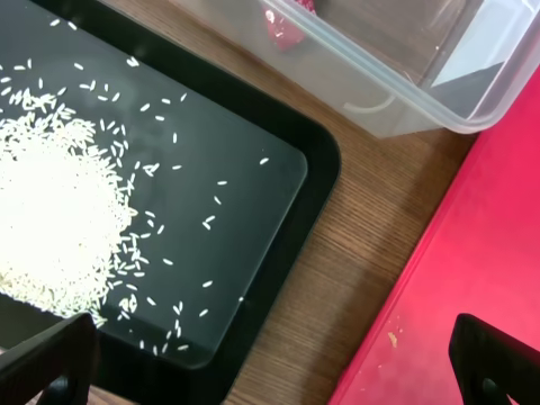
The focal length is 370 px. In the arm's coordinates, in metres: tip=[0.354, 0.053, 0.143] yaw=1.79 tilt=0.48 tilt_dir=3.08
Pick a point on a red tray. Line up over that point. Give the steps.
Red tray: pixel (522, 262)
Spot straight below the gripper: (242, 254)
Offset right in the image ~ 0.214 m
Offset up in the image ~ -0.008 m
Image right, in the arm's axes = (cos(yaw), sin(yaw)) = (cos(1.79), sin(1.79)) = (-0.217, 0.976)
Image up, in the arm's axes = (-sin(yaw), cos(yaw)) = (-0.976, -0.217)
Move = offset right * image right + offset up * image up = 0.214 * (-0.217, 0.976) + (-0.008) * (-0.976, -0.217) = (-0.039, 0.211) m
Target = tip + move = (0.354, 0.053) + (-0.039, 0.211) = (0.315, 0.264) m
Distance to move = sqrt((-0.039)**2 + 0.211**2) = 0.215 m
Lined up before moving (within 0.02 m)? 0.215 >= 0.02, so no
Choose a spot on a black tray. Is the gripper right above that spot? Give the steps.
Black tray: pixel (190, 377)
Spot straight below the gripper: (242, 254)
Offset right in the image ~ -0.032 m
Offset up in the image ~ -0.079 m
Image right, in the arm's axes = (cos(yaw), sin(yaw)) = (cos(1.79), sin(1.79)) = (-0.217, 0.976)
Image up, in the arm's axes = (-sin(yaw), cos(yaw)) = (-0.976, -0.217)
Move = offset right * image right + offset up * image up = -0.032 * (-0.217, 0.976) + (-0.079) * (-0.976, -0.217) = (0.084, -0.014) m
Target = tip + move = (0.354, 0.053) + (0.084, -0.014) = (0.438, 0.039) m
Distance to move = sqrt(0.084**2 + (-0.014)**2) = 0.085 m
Lined up (within 0.02 m)? 0.085 >= 0.02, so no
